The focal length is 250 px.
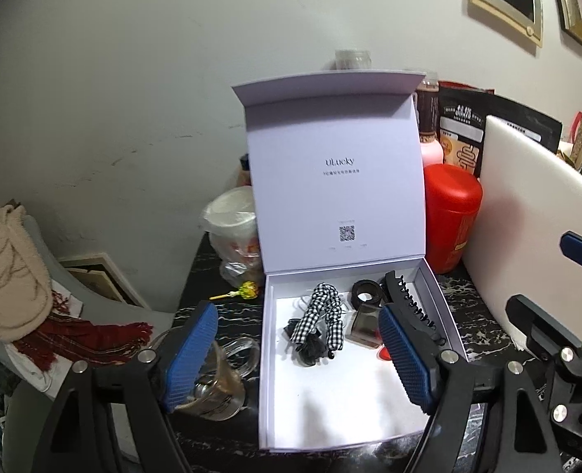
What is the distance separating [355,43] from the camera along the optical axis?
333mm

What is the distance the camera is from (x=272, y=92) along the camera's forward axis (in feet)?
0.869

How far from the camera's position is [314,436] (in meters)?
0.218

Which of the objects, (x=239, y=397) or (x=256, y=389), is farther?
(x=256, y=389)

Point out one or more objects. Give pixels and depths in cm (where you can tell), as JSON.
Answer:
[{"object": "bagged cup", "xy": [233, 221], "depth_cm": 31.9}, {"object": "checked scrunchie", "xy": [318, 311], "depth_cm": 29.2}, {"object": "black ring", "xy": [365, 292]}, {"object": "smoky square clip", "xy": [365, 327], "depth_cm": 28.3}, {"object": "dark marbled counter", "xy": [223, 315]}, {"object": "white box", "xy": [270, 370]}]

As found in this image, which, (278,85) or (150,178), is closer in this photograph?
(278,85)

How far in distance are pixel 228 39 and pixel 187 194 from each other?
34.6 cm

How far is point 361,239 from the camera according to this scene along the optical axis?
1.049ft

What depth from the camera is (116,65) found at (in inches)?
13.01

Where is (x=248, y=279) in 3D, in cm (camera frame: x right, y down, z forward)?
(-6.5, 6.6, 38.0)

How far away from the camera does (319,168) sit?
0.997 feet

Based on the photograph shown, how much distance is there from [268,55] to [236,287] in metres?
0.396

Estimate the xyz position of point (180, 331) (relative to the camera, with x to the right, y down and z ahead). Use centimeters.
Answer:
(-4.3, 3.7, 8.7)

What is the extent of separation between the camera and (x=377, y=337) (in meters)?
0.279

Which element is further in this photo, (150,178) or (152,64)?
(150,178)

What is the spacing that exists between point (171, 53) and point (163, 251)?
1.703ft

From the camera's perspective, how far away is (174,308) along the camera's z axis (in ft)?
2.831

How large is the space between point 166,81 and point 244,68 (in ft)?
0.513
